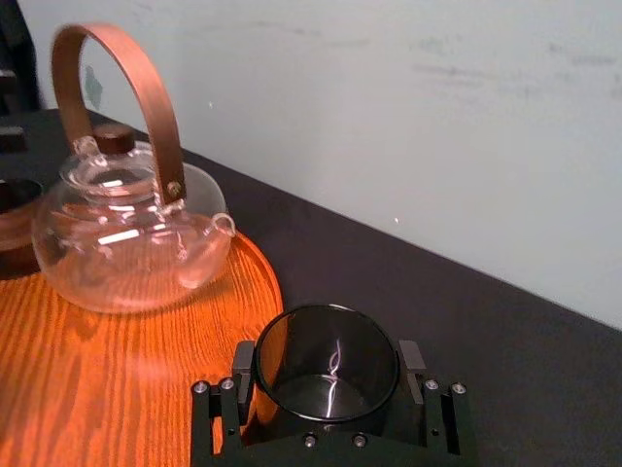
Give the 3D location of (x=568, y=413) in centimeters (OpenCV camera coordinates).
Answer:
(15.8, 10.8, 23.5)

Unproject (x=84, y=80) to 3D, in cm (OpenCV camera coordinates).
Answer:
(-44.3, -30.8, 73.3)

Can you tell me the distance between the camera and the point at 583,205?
28.8cm

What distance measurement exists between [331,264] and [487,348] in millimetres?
146

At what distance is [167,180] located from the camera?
0.24 meters

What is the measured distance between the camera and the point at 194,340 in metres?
0.27

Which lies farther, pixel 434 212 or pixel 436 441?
pixel 434 212

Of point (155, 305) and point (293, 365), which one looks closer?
point (293, 365)

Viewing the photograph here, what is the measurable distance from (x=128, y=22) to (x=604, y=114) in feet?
2.00

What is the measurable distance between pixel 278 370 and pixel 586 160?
26.3 centimetres

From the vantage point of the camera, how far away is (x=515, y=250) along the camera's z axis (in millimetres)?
333

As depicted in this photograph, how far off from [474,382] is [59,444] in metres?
0.25

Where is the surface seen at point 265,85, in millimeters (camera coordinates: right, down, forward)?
(-55, -178, 441)

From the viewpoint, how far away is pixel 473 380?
0.25 meters

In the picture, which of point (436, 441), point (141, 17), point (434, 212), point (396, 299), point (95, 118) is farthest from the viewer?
point (95, 118)

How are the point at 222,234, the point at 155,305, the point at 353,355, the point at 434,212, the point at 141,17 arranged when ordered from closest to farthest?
the point at 353,355 < the point at 222,234 < the point at 155,305 < the point at 434,212 < the point at 141,17

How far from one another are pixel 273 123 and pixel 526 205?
286 millimetres

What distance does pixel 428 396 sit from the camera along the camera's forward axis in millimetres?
149

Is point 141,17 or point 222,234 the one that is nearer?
point 222,234

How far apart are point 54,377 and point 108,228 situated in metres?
0.10

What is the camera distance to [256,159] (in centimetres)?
49.9

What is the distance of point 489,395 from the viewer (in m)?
0.24

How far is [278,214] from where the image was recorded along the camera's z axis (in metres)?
0.43
